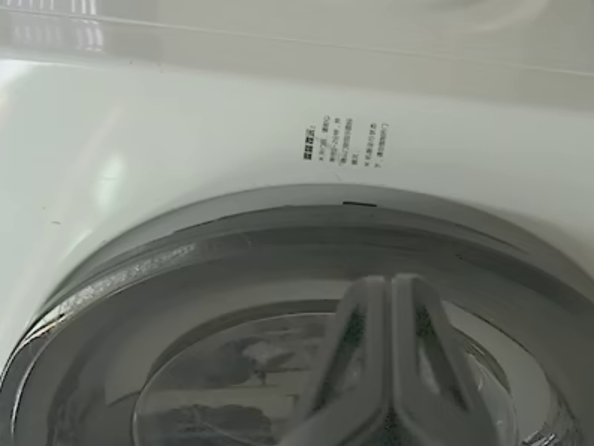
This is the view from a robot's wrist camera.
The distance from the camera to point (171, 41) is 0.43 metres.
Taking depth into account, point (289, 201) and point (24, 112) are 0.16 metres apart.
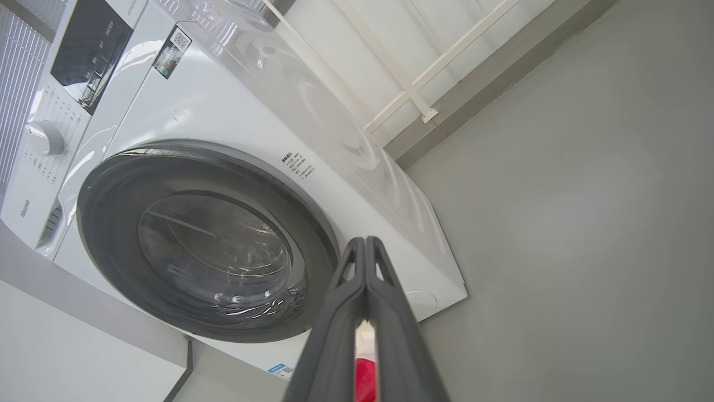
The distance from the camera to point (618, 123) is 0.61 metres.
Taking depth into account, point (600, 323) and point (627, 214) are 0.22 metres apart.
